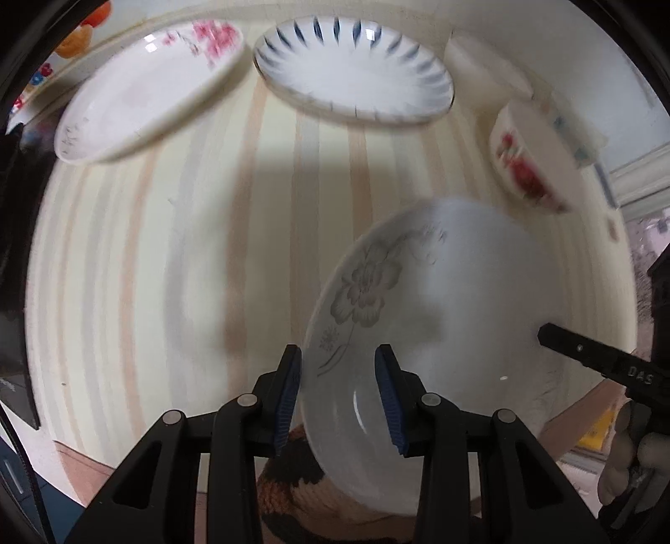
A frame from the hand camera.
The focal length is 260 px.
**For this photo, is pixel (410, 413) or pixel (376, 175) closer to the camera? Reply in plain English.**
Pixel (410, 413), I think.

**Estimate depth: pixel (467, 169). In mm, please. Reply in plain English.**
The depth is 183 mm.

**Work out how far pixel (359, 287) is from the camera's viewpoint. In mm, please. Reply in plain English.**
Looks like 127 mm.

